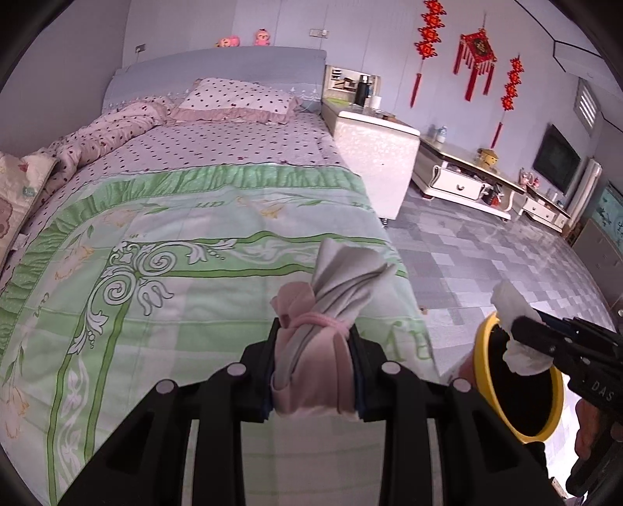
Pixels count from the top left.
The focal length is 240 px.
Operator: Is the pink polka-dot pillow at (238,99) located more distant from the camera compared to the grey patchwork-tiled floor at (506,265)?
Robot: nope
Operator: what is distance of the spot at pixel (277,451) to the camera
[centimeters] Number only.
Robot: 18.7
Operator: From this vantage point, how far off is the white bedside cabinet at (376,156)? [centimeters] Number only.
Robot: 108.9
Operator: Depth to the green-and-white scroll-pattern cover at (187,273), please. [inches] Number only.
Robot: 13.7
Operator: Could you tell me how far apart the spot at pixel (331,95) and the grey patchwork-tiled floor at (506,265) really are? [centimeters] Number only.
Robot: 189.3
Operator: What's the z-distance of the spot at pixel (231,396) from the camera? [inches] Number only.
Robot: 2.6
